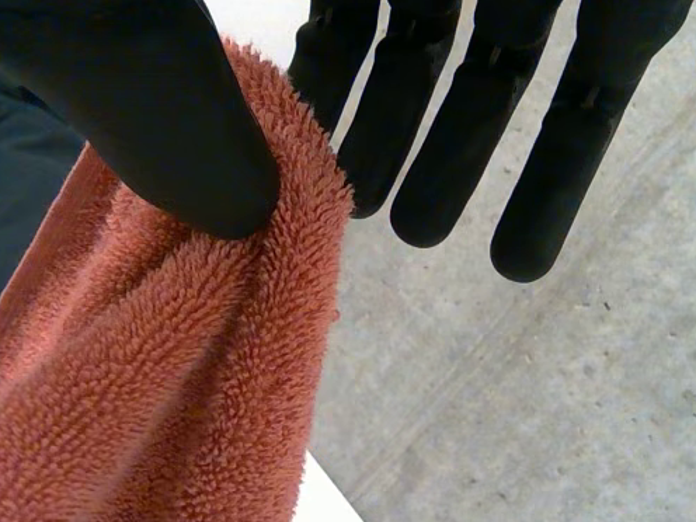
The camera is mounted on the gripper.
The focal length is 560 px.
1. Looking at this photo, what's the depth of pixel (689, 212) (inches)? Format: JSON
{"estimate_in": 24.5}
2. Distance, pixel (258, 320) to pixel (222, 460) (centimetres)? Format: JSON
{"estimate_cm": 2.4}
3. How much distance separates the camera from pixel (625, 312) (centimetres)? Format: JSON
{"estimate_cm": 64.2}
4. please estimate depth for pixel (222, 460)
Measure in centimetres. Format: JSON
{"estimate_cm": 9.1}
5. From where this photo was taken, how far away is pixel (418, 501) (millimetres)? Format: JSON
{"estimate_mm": 724}
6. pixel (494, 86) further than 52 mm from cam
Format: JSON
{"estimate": true}
